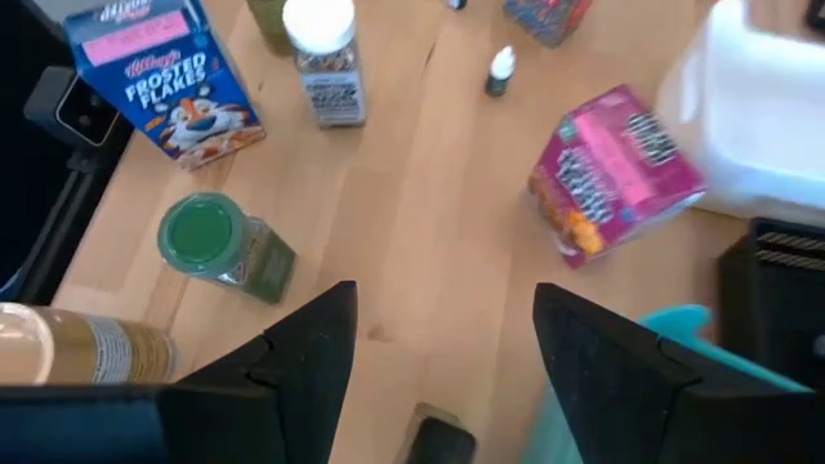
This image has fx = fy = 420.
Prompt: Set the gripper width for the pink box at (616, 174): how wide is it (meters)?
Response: Maybe 0.070 m.

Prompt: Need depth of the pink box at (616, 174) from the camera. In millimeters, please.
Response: It's about 211 mm away.

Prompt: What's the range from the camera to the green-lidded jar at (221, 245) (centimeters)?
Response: Estimated at 21.2 cm.

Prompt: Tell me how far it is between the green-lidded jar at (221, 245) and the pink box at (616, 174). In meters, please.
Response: They're about 0.203 m apart.

